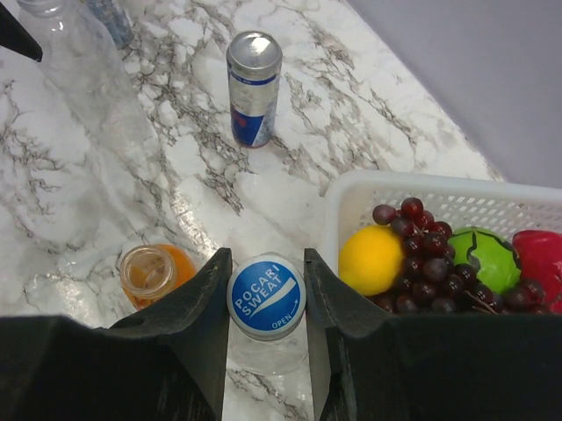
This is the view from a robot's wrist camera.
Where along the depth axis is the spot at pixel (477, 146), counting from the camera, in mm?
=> The spot at pixel (477, 146) is at a depth of 472mm.
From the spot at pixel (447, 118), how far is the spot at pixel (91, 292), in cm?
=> The 3D distance between the spot at pixel (447, 118) and the spot at pixel (91, 292) comes to 49.8cm.
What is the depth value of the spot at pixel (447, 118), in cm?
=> In this image, the depth of the spot at pixel (447, 118) is roughly 48.4cm.
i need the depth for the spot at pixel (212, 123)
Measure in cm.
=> In this image, the depth of the spot at pixel (212, 123) is roughly 44.0cm.
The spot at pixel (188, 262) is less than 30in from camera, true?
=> yes
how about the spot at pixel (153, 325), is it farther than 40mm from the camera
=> yes
